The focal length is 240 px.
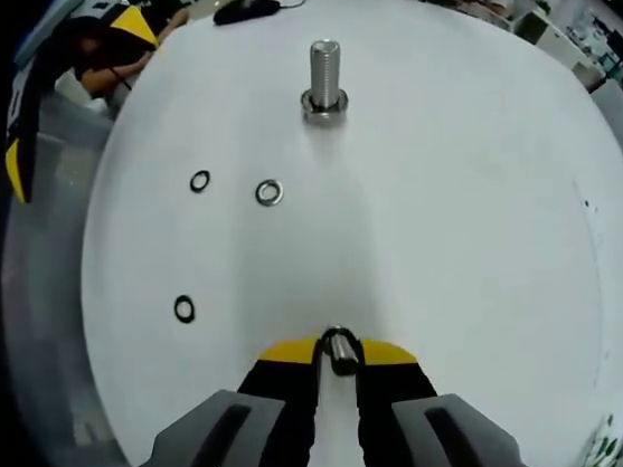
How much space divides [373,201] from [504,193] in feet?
0.393

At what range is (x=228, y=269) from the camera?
0.144m

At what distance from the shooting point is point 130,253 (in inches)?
5.99

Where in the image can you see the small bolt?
(341, 351)

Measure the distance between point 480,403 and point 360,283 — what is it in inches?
5.32

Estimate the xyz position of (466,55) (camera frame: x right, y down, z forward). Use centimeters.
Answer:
(20.8, -25.2, 20.4)

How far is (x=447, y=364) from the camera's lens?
0.386ft

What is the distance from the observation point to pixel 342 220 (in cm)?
14.8

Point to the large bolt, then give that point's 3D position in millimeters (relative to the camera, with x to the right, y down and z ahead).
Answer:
(322, 76), at (5, -100, 128)

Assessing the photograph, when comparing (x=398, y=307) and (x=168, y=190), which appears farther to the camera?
(x=168, y=190)

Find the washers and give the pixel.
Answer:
[270, 193]

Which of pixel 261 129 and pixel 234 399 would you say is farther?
pixel 261 129

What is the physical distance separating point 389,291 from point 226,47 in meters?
0.328

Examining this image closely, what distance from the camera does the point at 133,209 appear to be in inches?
6.40

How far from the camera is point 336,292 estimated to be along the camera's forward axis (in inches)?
5.36

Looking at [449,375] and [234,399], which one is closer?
[234,399]

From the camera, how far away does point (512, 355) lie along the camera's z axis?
4.40 inches

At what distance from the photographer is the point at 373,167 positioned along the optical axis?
0.157 meters

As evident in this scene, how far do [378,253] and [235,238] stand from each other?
0.091 m

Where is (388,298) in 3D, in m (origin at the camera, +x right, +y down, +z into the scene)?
(0.046, 0.039, 0.133)
